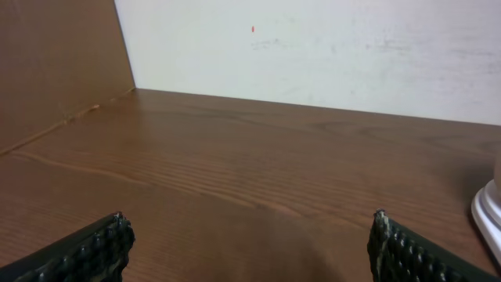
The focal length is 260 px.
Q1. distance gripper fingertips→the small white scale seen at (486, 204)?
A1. 13.1 inches

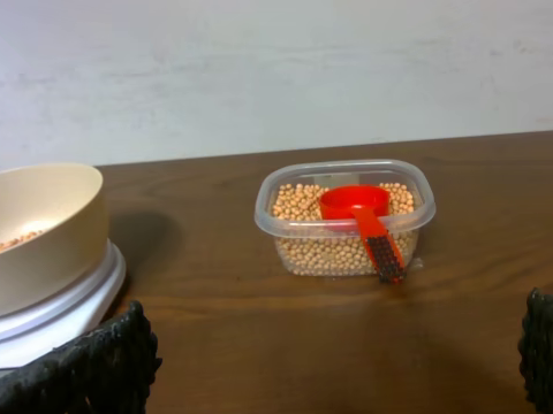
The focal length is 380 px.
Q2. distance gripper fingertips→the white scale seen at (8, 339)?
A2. 12.3 inches

